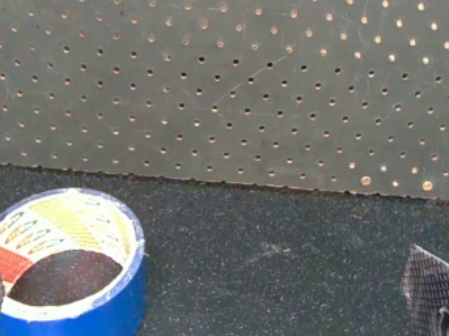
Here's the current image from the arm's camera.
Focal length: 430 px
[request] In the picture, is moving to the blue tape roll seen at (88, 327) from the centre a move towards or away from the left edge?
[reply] Towards
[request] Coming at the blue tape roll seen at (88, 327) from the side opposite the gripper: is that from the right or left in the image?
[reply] Left
